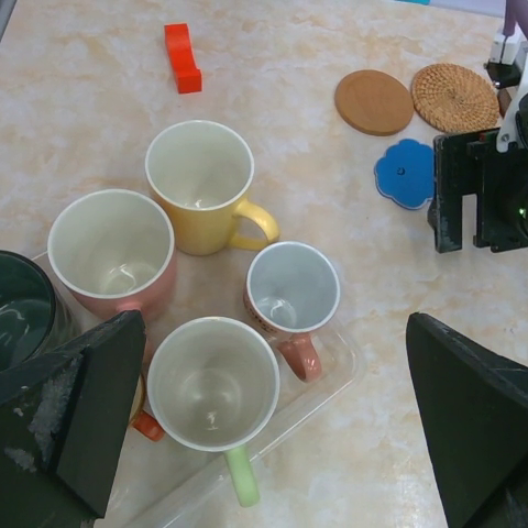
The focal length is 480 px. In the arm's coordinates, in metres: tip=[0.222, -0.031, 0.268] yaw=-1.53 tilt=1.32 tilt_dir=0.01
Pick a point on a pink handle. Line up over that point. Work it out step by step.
Pink handle: at (297, 351)
Spot straight below the gripper: (229, 424)
Offset right in the image ≈ 0.044 m
Offset up in the image ≈ 0.044 m
Image right, in the arm's axes = (cos(yaw), sin(yaw)) = (cos(-1.53), sin(-1.53)) = (0.041, -0.999)
Image up, in the arm's axes = (-sin(yaw), cos(yaw)) = (0.999, 0.041)
Move = offset right · image right + offset up · image up = 0.044 · (0.041, -0.999) + 0.044 · (0.999, 0.041) = (0.046, -0.042) m
Goal = tip + move = (0.222, -0.031) + (0.046, -0.042) = (0.268, -0.073) m
Length of the move = √(0.046² + (-0.042)²) = 0.062 m
Lined up before moving (within 0.02 m)? 0.062 ≥ 0.02, so no
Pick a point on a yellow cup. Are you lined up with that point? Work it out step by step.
Yellow cup: at (200, 160)
Spot straight below the gripper: (229, 424)
Offset right in the image ≈ -0.036 m
Offset up in the image ≈ 0.202 m
Image right, in the arm's axes = (cos(yaw), sin(yaw)) = (cos(-1.53), sin(-1.53)) = (0.041, -0.999)
Image up, in the arm's axes = (-sin(yaw), cos(yaw)) = (0.999, 0.041)
Move = offset right · image right + offset up · image up = -0.036 · (0.041, -0.999) + 0.202 · (0.999, 0.041) = (0.200, 0.044) m
Goal = tip + move = (0.222, -0.031) + (0.200, 0.044) = (0.422, 0.013) m
Length of the move = √(0.200² + 0.044²) = 0.205 m
Lined up (within 0.02 m)? 0.205 ≥ 0.02, so no
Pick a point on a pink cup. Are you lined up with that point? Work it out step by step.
Pink cup: at (110, 241)
Spot straight below the gripper: (229, 424)
Offset right in the image ≈ -0.102 m
Offset up in the image ≈ 0.130 m
Image right, in the arm's axes = (cos(yaw), sin(yaw)) = (cos(-1.53), sin(-1.53)) = (0.041, -0.999)
Image up, in the arm's axes = (-sin(yaw), cos(yaw)) = (0.999, 0.041)
Move = offset right · image right + offset up · image up = -0.102 · (0.041, -0.999) + 0.130 · (0.999, 0.041) = (0.126, 0.107) m
Goal = tip + move = (0.222, -0.031) + (0.126, 0.107) = (0.348, 0.076) m
Length of the move = √(0.126² + 0.107²) = 0.165 m
Lined up (within 0.02 m)? 0.165 ≥ 0.02, so no
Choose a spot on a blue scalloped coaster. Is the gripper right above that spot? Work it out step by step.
Blue scalloped coaster: at (405, 165)
Spot straight below the gripper: (229, 424)
Offset right in the image ≈ 0.175 m
Offset up in the image ≈ 0.266 m
Image right, in the arm's axes = (cos(yaw), sin(yaw)) = (cos(-1.53), sin(-1.53)) = (0.041, -0.999)
Image up, in the arm's axes = (-sin(yaw), cos(yaw)) = (0.999, 0.041)
Move = offset right · image right + offset up · image up = 0.175 · (0.041, -0.999) + 0.266 · (0.999, 0.041) = (0.273, -0.164) m
Goal = tip + move = (0.222, -0.031) + (0.273, -0.164) = (0.495, -0.195) m
Length of the move = √(0.273² + (-0.164)²) = 0.318 m
Lined up (within 0.02 m)? 0.318 ≥ 0.02, so no
